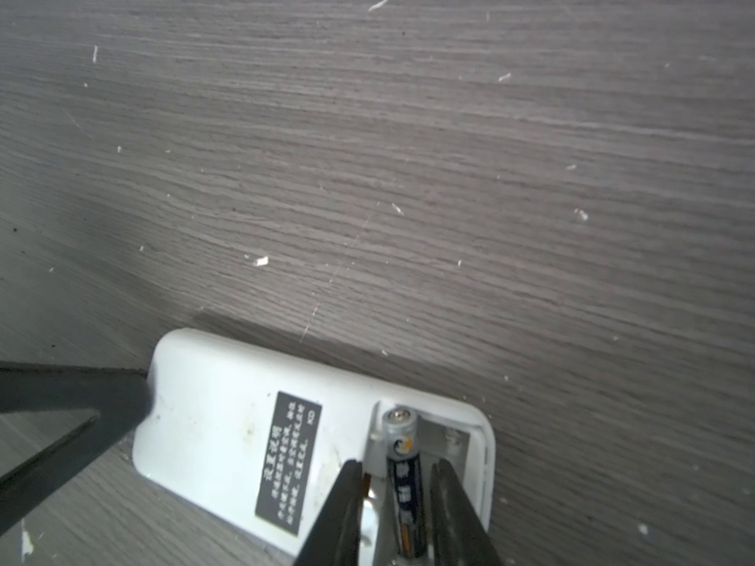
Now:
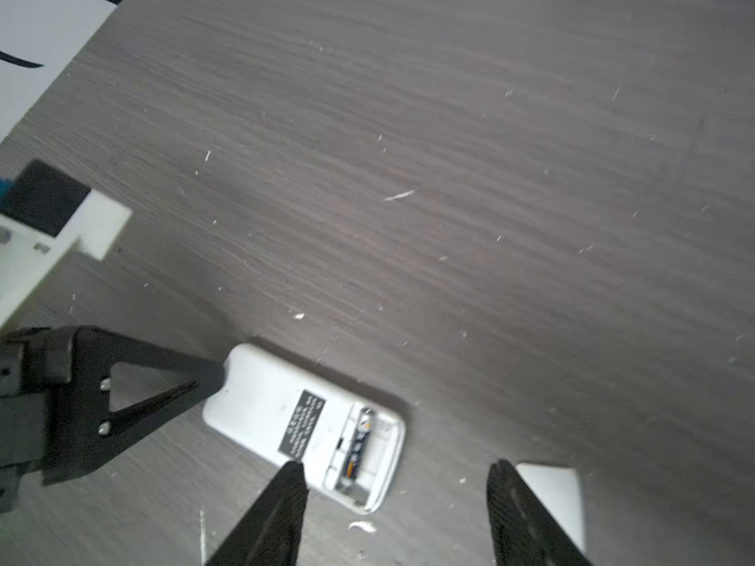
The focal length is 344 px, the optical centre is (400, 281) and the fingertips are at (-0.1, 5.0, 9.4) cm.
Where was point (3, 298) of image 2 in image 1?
out of view
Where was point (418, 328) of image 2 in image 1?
[478, 228]
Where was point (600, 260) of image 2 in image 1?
out of view
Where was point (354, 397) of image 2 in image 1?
[376, 388]
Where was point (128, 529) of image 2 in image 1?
out of view
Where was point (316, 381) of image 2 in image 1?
[299, 373]
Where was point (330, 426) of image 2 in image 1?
[339, 454]
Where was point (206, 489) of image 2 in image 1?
out of view
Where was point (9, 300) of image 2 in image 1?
out of view
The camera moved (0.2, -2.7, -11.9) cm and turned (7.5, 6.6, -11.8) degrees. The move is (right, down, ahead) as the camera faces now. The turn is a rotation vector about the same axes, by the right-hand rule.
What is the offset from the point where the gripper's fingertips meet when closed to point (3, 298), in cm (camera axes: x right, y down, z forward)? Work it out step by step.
In image 1: out of view, so can't triangulate
Depth by eye ≈ 15.9 cm
Right of the camera ≈ -18.5 cm
Down from the camera ≈ 0.7 cm
From the fingertips = (right, down, depth) - fingertips = (-18.5, 0.7, 15.9) - (-0.1, 5.0, 9.4) = (-18.4, -4.3, 6.5) cm
Between the fingers? no
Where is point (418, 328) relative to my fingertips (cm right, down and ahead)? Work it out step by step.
In image 1: (478, 228)
Lens distortion: small, but non-square pixels can throw off triangulation
Depth by eye ≈ 23.9 cm
Right of the camera ≈ 1.3 cm
Down from the camera ≈ 3.1 cm
From the fingertips = (right, down, depth) - fingertips = (1.3, 3.1, 23.9) - (-0.1, 5.0, 9.4) = (1.4, -1.9, 14.5) cm
Between the fingers? no
